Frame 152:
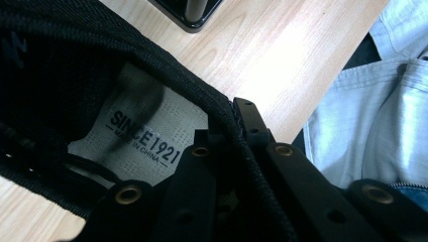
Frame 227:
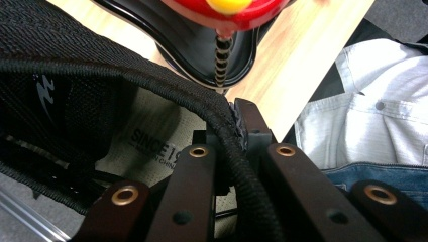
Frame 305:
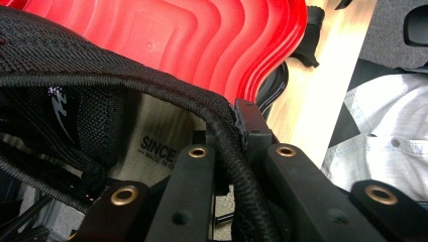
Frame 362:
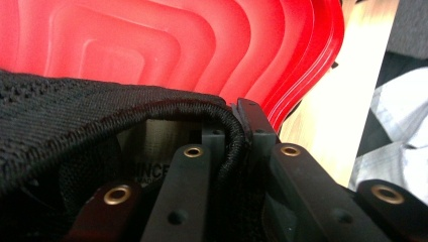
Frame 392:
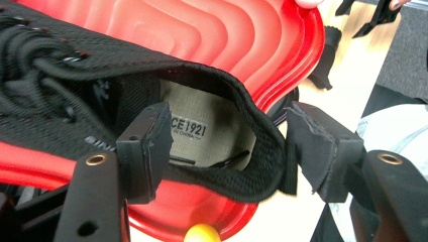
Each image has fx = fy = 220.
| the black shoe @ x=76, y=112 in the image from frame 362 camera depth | 3 inches |
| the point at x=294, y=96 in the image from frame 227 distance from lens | 18 inches |
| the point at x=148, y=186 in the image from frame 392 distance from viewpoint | 3 inches |
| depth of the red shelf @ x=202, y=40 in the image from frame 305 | 9 inches |
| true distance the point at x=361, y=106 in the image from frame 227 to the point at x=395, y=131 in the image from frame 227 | 3 inches |
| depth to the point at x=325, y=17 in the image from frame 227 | 18 inches |
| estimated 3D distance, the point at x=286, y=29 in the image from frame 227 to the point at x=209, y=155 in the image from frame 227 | 18 inches |
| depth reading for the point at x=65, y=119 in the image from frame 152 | 7 inches |
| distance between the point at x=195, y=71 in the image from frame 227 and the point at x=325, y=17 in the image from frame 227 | 13 inches |
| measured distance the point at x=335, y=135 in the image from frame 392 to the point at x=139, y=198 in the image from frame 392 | 3 inches |
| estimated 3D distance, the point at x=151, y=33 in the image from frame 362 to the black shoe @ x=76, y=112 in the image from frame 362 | 4 inches |
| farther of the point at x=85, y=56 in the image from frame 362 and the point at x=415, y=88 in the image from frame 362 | the point at x=415, y=88 in the image from frame 362 |
